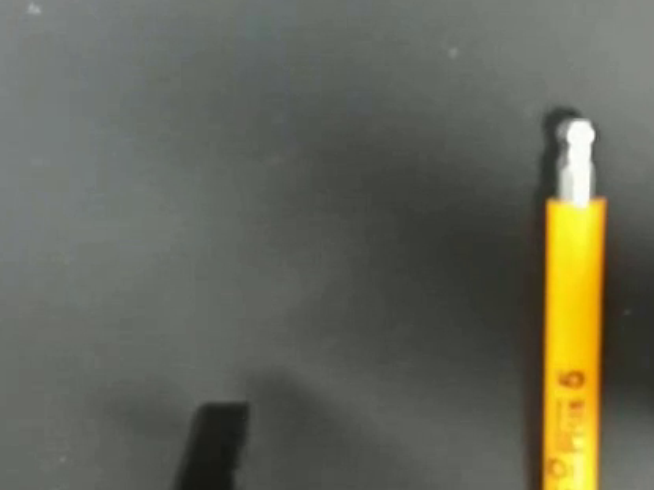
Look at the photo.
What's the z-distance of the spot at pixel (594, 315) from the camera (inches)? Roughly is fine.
approximately 7in
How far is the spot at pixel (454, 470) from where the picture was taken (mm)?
approximately 183mm
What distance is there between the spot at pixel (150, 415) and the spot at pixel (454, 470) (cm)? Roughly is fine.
approximately 5cm
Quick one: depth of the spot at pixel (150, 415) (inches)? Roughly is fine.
approximately 7in
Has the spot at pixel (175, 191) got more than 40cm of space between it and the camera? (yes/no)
no
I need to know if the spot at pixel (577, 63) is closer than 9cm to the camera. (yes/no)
no
